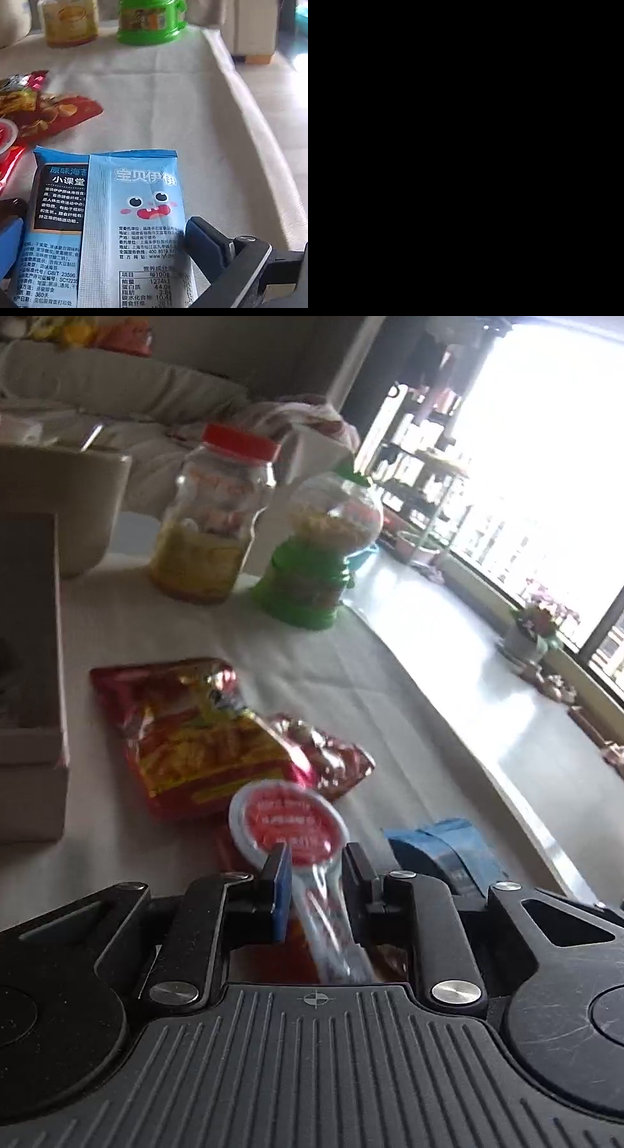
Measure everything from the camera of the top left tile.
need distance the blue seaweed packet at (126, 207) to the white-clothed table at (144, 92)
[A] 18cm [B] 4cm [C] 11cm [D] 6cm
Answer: A
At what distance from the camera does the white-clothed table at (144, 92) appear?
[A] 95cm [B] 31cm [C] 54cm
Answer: B
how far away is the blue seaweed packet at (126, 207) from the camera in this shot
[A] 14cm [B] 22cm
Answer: A
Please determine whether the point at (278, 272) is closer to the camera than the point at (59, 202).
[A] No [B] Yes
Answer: B
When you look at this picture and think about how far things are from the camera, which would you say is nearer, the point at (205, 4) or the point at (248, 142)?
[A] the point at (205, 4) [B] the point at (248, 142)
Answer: B
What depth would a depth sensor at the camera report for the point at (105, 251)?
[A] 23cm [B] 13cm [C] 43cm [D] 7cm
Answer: B
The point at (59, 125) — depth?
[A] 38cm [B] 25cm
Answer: B
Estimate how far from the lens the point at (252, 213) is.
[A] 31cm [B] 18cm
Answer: B
